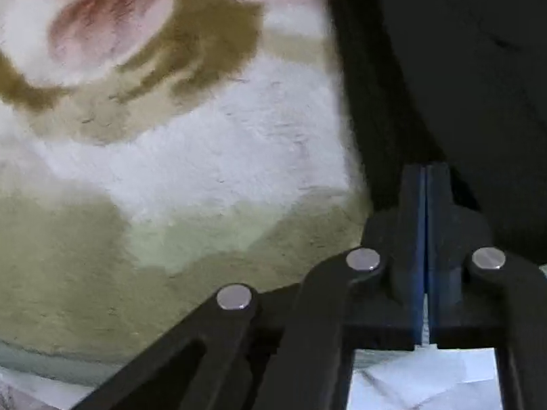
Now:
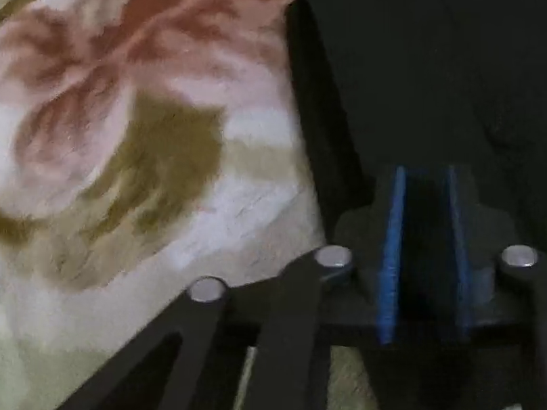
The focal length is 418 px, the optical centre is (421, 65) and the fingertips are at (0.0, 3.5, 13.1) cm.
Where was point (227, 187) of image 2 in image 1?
[261, 64]
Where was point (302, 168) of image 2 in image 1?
[332, 56]
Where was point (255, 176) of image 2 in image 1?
[288, 59]
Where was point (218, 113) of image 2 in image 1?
[258, 6]
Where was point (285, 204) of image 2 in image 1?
[314, 81]
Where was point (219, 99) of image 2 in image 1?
out of view
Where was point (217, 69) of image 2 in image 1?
out of view
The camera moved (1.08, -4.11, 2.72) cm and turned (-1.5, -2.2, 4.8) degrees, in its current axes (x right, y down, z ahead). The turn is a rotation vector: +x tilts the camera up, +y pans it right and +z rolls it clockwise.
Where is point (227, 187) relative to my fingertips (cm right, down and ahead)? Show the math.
In image 1: (261, 64)
Lens distortion: too large to triangulate
Estimated depth ≈ 12.8 cm
Right of the camera ≈ -6.7 cm
Down from the camera ≈ 4.2 cm
From the fingertips = (right, down, depth) - fingertips = (-6.7, 4.2, 12.8) - (0.0, 3.5, 13.1) = (-6.7, 0.7, -0.3) cm
Between the fingers? no
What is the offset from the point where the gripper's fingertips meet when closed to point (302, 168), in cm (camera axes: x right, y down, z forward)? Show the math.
In image 1: (332, 56)
Lens distortion: small
Without the rotation = (332, 56) rotated by (1.5, 2.2, -4.8) degrees = (348, 52)
Parallax in y = 52 - 168 = -116 px
Pixels from centre = 52 - 65 = -13 px
Depth = (focal length × move down - pixels from centre × move ahead) / parallax = (418 × (-4.11) - (-13) × 2.72) / (-116) = (-1717.98 - (-35.36)) / (-116) = -1682.62 / (-116) = 14.5 cm
Right of the camera ≈ -4.3 cm
Down from the camera ≈ 3.8 cm
From the fingertips = (right, down, depth) - fingertips = (-4.3, 3.8, 14.5) - (0.0, 3.5, 13.1) = (-4.3, 0.3, 1.4) cm
Between the fingers? maybe
